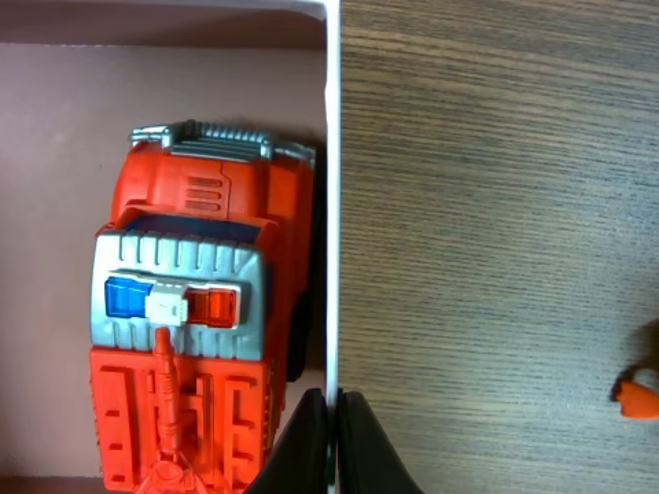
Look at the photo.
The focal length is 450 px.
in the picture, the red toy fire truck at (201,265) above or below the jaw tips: above
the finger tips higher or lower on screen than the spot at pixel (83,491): higher
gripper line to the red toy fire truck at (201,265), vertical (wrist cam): 1.0 inches up
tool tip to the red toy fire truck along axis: 0.7 inches
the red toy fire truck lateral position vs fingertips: 1.3 inches left
